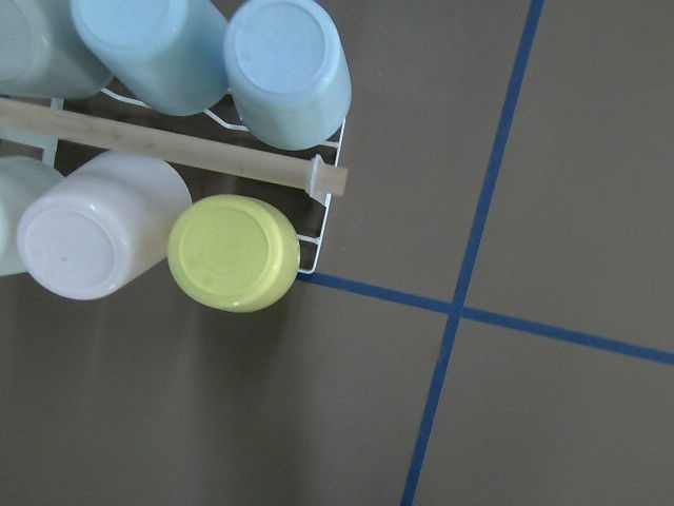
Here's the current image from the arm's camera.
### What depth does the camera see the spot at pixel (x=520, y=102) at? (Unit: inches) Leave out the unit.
14

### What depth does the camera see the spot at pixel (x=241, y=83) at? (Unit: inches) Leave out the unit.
9

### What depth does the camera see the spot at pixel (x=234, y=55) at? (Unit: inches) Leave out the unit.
9

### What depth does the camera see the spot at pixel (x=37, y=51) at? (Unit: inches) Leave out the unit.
10

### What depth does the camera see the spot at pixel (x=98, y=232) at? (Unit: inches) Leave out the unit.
9

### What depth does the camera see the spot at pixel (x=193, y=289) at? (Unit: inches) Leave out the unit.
9

